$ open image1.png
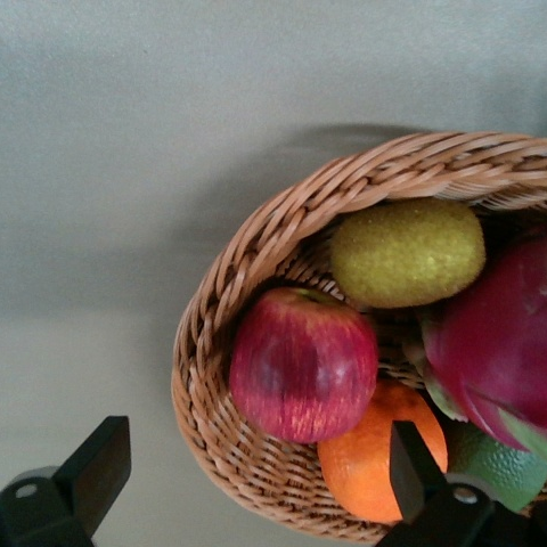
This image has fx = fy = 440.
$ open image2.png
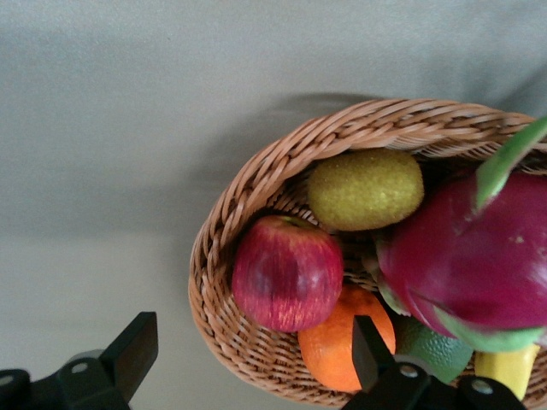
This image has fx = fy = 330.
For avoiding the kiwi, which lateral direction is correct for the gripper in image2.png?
left
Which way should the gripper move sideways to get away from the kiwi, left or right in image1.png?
left
